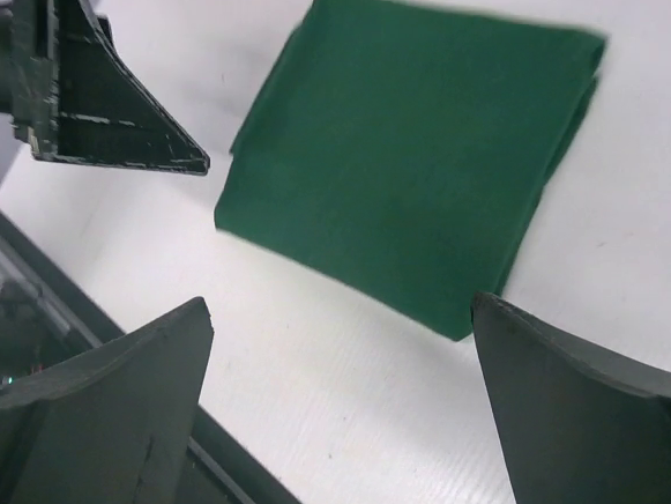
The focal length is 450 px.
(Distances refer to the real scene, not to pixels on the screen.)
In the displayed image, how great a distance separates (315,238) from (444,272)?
0.104 m

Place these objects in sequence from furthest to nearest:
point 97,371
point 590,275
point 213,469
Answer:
1. point 213,469
2. point 590,275
3. point 97,371

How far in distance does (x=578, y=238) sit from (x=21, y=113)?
326mm

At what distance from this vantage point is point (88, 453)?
7.9cm

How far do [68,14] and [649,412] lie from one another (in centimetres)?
27.6

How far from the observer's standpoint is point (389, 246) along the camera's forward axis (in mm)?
326

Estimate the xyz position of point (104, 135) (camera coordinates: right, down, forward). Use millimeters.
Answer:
(-124, -63, 244)

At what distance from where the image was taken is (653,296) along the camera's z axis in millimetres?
257

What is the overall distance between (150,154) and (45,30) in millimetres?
73

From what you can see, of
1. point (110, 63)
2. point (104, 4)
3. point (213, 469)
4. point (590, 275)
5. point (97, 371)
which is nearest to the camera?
point (97, 371)

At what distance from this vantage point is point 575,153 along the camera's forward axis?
29.5 cm

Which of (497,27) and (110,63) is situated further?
(497,27)

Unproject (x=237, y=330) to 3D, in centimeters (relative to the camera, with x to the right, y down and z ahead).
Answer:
(-8.3, 6.6, 38.4)

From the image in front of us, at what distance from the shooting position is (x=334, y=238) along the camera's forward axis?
346 millimetres

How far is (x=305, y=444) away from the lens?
1.093ft

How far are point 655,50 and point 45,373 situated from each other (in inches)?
14.45

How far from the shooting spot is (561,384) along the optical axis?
8.8 cm

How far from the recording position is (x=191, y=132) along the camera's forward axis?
46.7cm

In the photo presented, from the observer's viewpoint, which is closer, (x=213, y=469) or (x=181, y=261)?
(x=213, y=469)

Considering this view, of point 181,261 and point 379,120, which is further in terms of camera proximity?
point 181,261

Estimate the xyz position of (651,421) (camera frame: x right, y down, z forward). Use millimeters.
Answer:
(45, 24, 62)

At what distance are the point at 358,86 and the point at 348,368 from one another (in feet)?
0.740

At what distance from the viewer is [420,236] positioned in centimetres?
31.8
